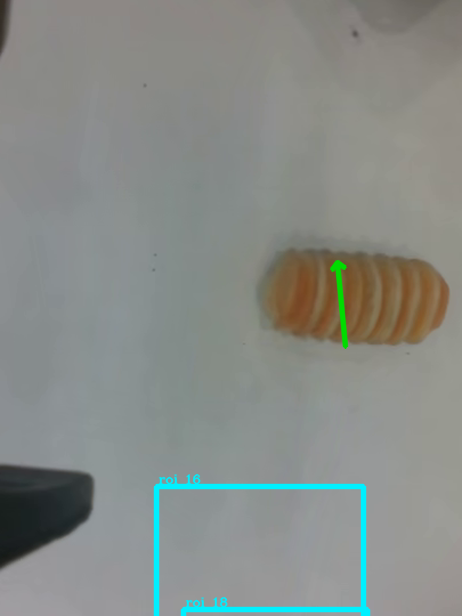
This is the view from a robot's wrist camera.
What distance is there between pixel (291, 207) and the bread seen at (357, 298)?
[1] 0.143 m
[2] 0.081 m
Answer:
2
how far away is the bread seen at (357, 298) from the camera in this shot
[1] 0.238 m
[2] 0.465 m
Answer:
2
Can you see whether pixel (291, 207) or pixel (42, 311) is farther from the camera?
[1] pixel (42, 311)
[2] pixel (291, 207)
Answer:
2
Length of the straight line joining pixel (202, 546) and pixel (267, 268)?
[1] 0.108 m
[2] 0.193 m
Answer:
2
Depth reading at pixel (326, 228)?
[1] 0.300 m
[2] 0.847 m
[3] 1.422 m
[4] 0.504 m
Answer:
4
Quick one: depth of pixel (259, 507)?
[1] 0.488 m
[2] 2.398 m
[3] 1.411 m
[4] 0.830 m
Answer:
1
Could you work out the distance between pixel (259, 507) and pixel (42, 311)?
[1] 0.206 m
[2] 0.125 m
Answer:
1
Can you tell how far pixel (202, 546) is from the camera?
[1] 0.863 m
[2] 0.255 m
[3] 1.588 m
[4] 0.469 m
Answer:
4
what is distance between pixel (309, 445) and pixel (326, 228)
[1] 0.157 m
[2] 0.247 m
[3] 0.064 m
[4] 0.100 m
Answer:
1
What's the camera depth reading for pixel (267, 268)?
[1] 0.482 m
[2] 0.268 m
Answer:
1
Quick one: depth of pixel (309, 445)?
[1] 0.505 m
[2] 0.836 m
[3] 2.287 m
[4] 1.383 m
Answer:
1
